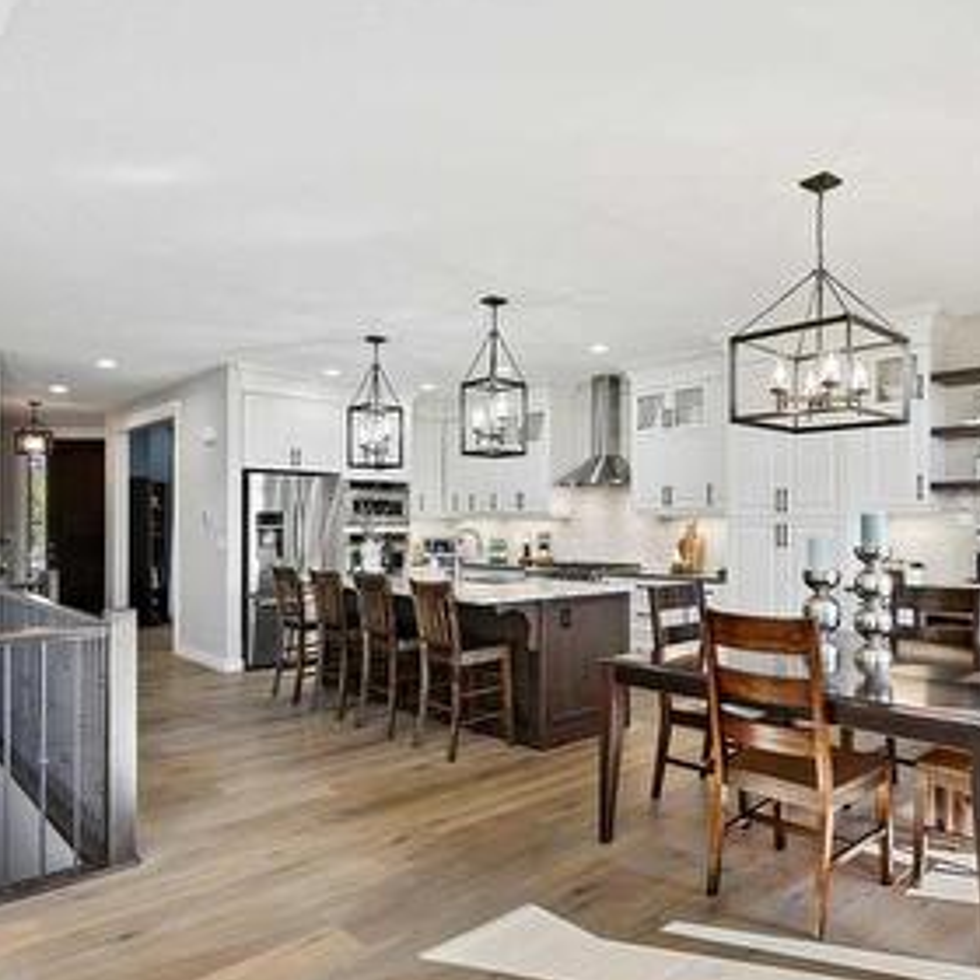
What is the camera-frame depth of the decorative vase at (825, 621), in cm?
298.6
